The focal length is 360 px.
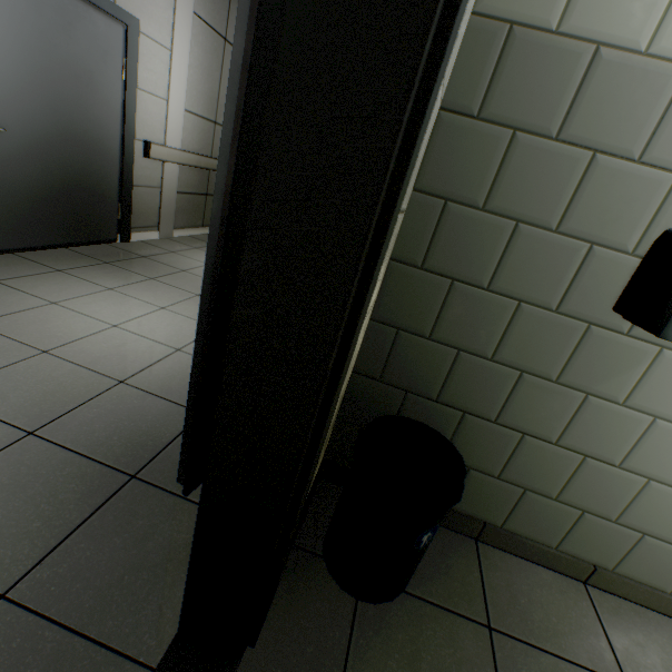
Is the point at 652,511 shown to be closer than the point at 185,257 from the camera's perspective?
Yes

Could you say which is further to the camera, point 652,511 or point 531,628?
point 652,511

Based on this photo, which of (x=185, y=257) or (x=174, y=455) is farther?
(x=185, y=257)

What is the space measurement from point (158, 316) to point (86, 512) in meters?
1.78

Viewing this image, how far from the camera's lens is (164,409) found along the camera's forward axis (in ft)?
6.17

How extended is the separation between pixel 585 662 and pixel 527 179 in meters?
1.73

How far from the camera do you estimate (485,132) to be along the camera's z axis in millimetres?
1151

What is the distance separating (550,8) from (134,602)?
214 cm

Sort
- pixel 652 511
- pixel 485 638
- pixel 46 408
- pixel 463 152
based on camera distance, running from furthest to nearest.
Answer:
1. pixel 46 408
2. pixel 652 511
3. pixel 485 638
4. pixel 463 152

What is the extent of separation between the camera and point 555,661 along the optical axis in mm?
1249

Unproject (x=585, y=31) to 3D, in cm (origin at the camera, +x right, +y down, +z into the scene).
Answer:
(71, -87, 102)

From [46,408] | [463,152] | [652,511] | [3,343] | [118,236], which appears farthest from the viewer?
[118,236]

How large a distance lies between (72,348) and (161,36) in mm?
3728

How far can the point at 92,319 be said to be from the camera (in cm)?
251

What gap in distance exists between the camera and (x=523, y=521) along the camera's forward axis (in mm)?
1580

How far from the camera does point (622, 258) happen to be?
1.17m

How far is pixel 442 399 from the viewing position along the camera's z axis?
1.48 meters

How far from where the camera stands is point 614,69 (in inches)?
40.5

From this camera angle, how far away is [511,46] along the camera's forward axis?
107 cm

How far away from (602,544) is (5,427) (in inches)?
103

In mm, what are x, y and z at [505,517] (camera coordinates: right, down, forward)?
(771, 826, 1595)

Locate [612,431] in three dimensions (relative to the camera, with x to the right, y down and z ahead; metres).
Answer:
(1.07, 0.37, 1.36)

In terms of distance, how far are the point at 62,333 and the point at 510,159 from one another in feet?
8.54
